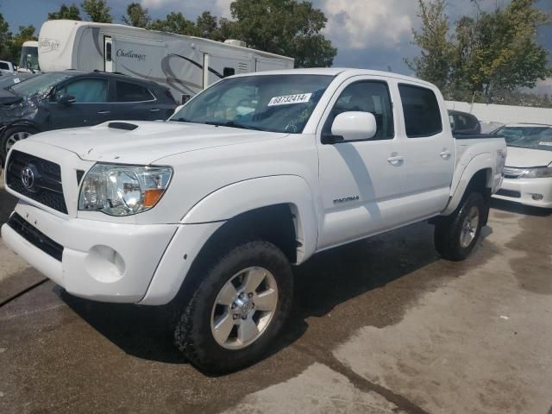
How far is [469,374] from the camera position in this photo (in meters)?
3.18

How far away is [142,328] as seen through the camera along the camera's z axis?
3432mm

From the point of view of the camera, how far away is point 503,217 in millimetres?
8125

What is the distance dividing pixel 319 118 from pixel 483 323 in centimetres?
215

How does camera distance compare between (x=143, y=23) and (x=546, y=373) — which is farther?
(x=143, y=23)

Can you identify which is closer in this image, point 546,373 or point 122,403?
point 122,403

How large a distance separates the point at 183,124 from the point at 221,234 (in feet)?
3.94

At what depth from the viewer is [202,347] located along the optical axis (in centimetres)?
274

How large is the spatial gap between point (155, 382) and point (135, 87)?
6.88m

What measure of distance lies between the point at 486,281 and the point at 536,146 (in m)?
5.32

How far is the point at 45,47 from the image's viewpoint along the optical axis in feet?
39.8

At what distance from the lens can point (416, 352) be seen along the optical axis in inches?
134

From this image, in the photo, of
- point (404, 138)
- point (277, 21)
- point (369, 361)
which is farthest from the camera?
point (277, 21)

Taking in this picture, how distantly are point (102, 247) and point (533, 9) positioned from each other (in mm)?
30182

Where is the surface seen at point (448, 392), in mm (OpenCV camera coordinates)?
(1030, 1107, 2971)

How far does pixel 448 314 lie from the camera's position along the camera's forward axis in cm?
410

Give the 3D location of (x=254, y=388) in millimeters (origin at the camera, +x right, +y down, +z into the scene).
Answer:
(-126, 1038, 2840)

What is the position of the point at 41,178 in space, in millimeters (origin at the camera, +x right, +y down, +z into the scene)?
(-1339, -165, 2840)

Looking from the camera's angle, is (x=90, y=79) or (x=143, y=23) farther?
(x=143, y=23)

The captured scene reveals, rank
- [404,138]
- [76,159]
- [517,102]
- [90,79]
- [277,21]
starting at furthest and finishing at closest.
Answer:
[277,21] > [517,102] > [90,79] > [404,138] > [76,159]

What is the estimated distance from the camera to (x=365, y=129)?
3199 millimetres

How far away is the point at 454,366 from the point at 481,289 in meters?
1.68

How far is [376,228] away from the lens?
3896 mm
